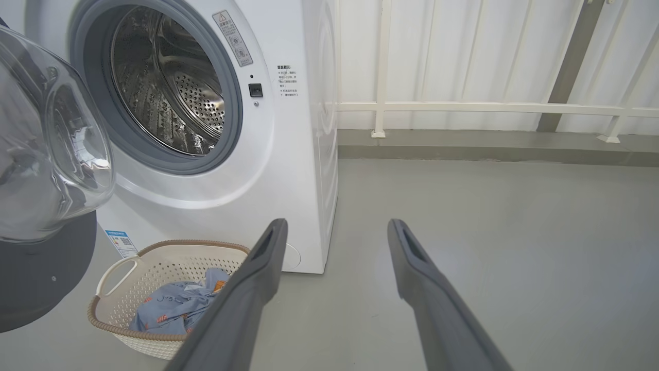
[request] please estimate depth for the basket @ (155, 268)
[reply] 22.9 inches.
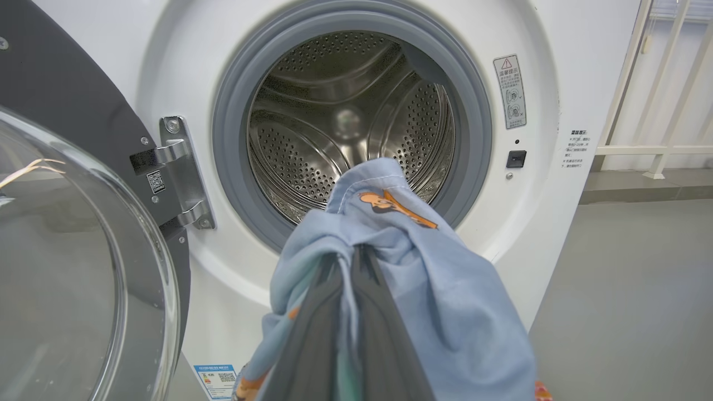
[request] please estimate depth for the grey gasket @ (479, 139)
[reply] 12.8 inches.
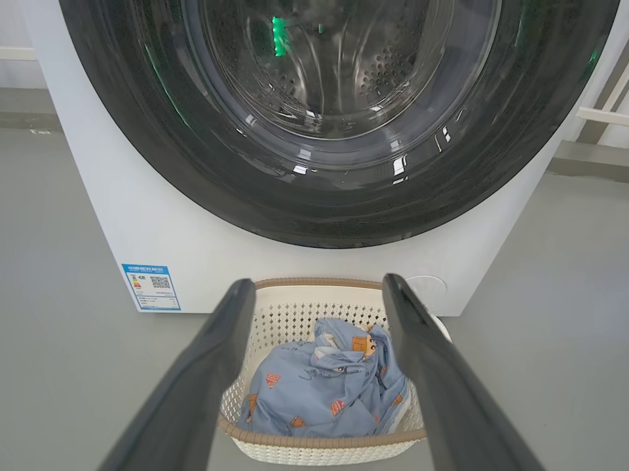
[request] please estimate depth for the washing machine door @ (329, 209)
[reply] 15.4 inches.
